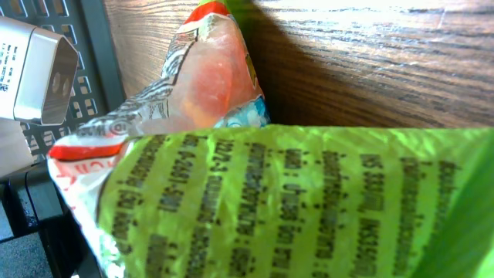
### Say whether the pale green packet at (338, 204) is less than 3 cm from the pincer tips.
nope

